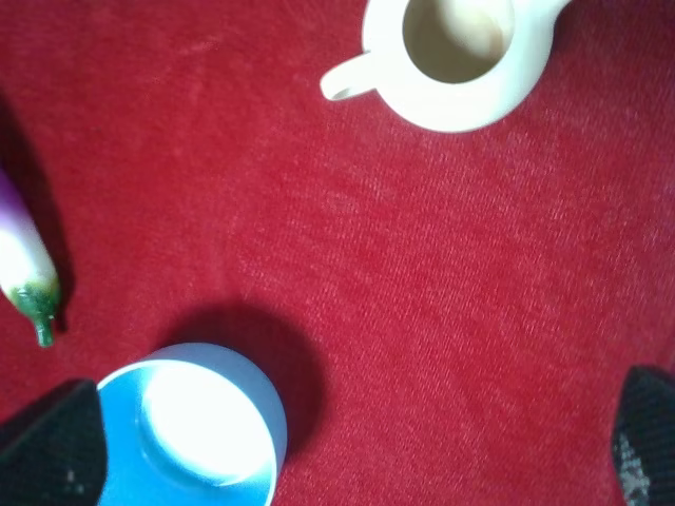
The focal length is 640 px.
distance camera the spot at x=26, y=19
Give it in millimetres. About 373 millimetres.
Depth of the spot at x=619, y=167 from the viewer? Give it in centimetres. About 34.0 centimetres.
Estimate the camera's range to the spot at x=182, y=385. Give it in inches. About 15.4 inches.
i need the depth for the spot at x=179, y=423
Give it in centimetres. About 39.6 centimetres.
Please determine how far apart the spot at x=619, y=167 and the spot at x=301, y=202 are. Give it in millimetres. About 172 millimetres.
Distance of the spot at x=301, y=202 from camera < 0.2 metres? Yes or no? No.
